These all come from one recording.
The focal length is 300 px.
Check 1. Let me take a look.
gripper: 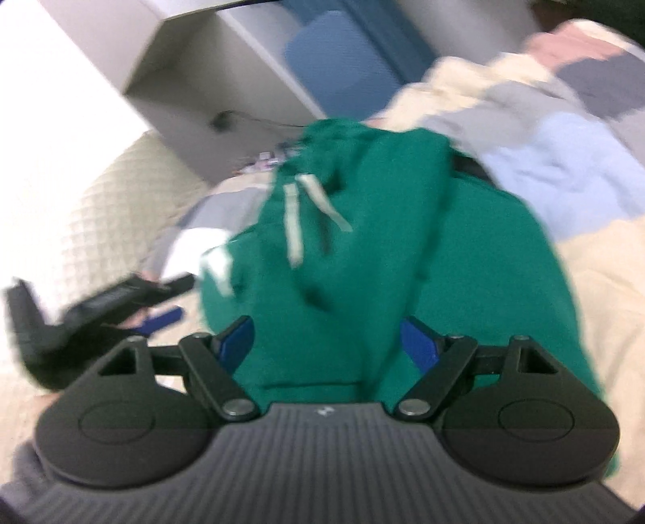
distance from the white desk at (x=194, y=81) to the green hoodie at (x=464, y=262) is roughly 1654 mm
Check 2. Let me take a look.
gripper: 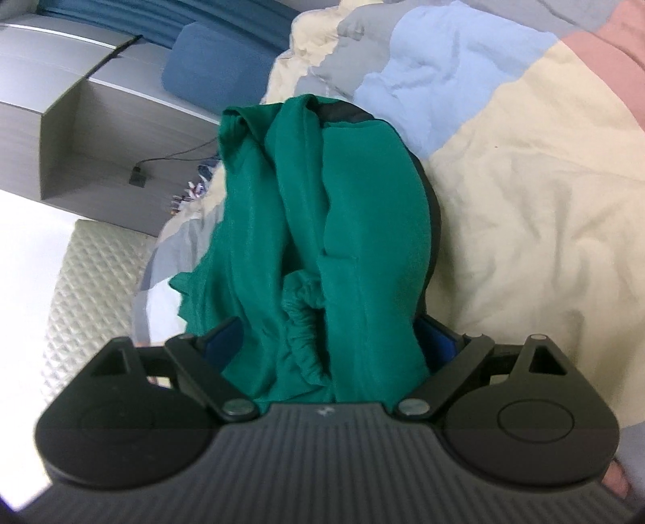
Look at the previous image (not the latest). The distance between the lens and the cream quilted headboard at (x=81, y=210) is 796 mm.
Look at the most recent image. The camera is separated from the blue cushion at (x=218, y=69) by 1090 mm.
